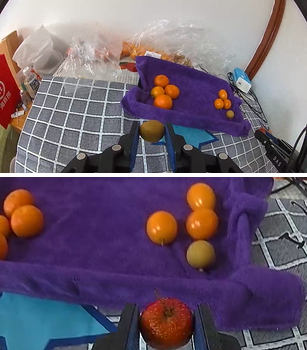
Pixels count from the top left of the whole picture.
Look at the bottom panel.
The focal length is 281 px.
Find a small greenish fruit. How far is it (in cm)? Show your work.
Location: (201, 254)
Endpoints: (193, 241), (206, 267)
Size in the image = √((206 − 193)² + (267 − 241)²) = 29 px
Physical size ≈ 2.6 cm
Depth = focal length × physical size / size in the image = 281 × 2.6 / 29 = 25.2 cm
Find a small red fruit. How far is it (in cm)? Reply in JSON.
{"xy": [167, 323], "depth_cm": 11.0}
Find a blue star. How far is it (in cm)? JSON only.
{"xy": [34, 332], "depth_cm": 22.1}
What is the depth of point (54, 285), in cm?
22.9
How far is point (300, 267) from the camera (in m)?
0.25
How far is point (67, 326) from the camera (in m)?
0.23
